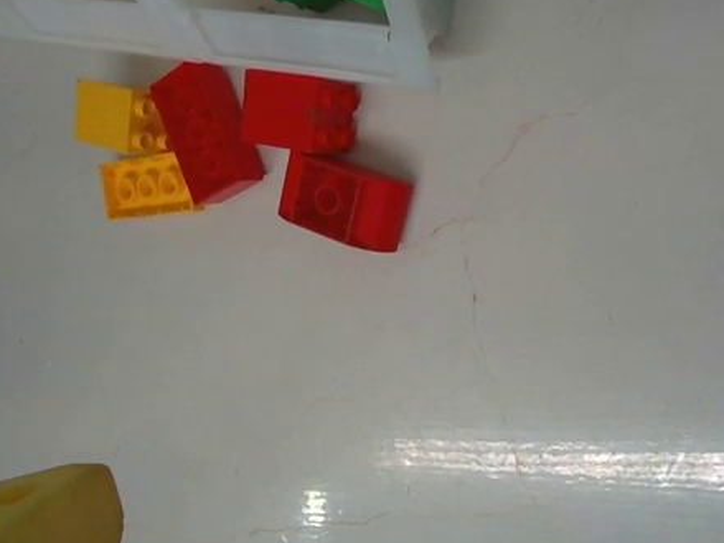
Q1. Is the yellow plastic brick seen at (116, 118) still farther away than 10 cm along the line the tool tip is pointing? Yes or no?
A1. yes

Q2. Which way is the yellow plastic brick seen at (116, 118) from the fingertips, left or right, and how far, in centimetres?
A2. 15.9 cm to the left

